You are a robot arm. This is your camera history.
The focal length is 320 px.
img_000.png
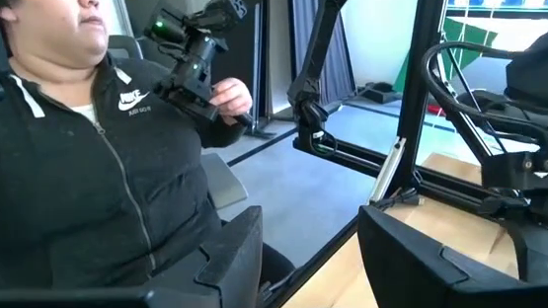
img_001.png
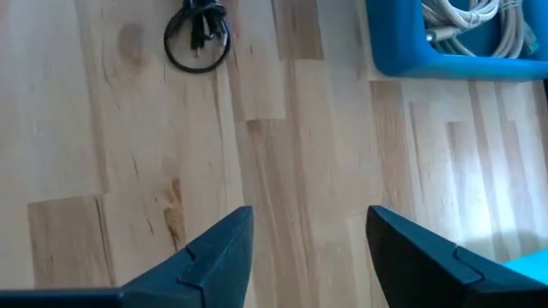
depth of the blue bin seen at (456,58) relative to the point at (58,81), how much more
approximately 4.2 centimetres
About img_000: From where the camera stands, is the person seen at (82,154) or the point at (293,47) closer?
the person seen at (82,154)
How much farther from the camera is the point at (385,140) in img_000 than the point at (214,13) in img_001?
265.6 centimetres
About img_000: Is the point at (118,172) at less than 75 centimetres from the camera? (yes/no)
yes
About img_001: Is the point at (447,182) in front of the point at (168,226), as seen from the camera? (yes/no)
no
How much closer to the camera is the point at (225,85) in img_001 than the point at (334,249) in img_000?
26.7 centimetres
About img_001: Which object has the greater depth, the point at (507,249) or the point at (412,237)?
the point at (507,249)
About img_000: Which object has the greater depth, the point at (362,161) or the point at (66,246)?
the point at (362,161)
